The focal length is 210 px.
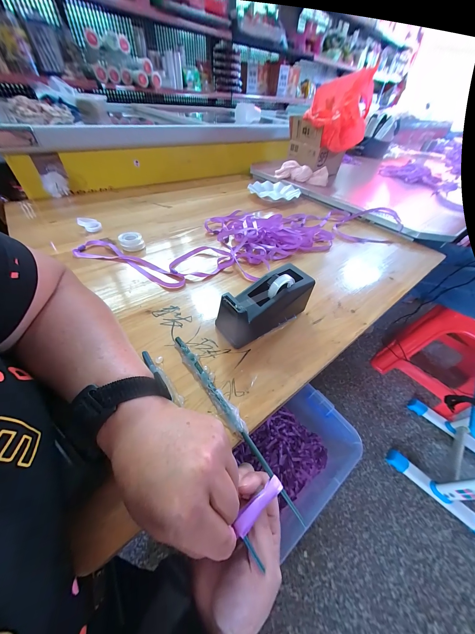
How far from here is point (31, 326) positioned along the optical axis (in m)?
0.207

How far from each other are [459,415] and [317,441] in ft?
2.259

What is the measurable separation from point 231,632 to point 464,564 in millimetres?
1046

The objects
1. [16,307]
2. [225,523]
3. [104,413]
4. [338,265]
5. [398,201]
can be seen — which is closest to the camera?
[225,523]

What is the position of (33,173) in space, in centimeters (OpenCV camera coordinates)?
(-57.8, -40.7, 58.9)

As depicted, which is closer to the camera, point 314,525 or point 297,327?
point 297,327

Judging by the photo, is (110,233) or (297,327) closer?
(297,327)

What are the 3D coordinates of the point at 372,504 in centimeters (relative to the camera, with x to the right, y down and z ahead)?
(48.4, 67.2, 74.5)

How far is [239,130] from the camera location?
846 millimetres

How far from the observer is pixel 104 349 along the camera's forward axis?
0.683ft

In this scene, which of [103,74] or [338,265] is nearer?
[338,265]

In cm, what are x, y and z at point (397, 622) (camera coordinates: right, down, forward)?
(44.1, 84.4, 57.5)

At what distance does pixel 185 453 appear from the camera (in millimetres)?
148

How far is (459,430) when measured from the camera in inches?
34.16

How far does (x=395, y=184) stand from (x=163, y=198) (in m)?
1.142

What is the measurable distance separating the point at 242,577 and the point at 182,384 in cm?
17.1

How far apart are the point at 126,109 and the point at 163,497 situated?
1819 millimetres

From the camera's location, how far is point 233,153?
91.0cm

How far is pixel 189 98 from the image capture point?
1.737 m

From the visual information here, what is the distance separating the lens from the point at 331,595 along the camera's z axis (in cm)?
60.2

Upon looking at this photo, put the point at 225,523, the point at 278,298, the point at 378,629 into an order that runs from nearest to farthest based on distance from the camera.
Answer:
1. the point at 225,523
2. the point at 278,298
3. the point at 378,629

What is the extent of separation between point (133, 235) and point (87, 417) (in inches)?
15.95

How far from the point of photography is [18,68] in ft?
3.911
